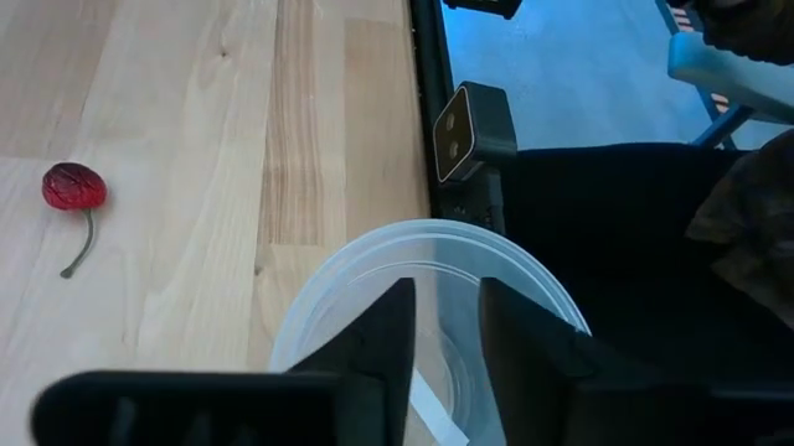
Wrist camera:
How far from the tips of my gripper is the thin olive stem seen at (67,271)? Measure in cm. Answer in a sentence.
The distance from the fingertips to the thin olive stem seen at (67,271) is 17.3cm.
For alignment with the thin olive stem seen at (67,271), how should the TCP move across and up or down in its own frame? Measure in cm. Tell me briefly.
Shift 15.9cm to the left and 2.4cm down.
